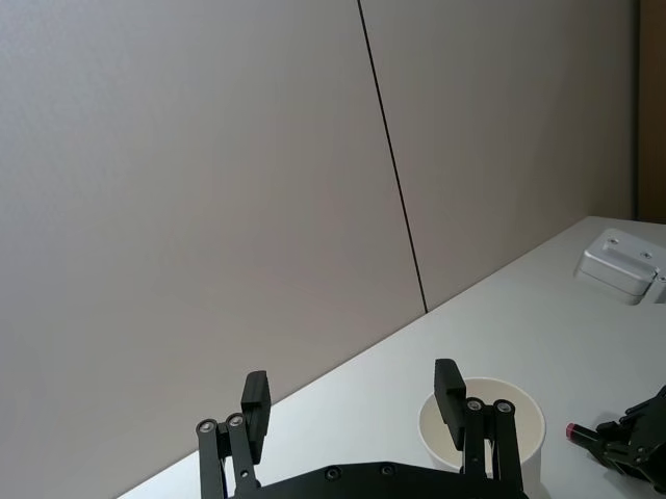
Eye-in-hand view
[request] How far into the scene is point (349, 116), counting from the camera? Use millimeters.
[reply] 521 millimeters
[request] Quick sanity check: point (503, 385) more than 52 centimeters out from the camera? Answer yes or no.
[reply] No
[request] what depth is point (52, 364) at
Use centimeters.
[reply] 40.9 centimeters
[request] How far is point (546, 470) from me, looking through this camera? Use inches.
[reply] 14.5 inches
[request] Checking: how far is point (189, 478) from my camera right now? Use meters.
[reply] 0.451 meters
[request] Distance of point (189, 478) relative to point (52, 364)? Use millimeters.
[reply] 191 millimeters
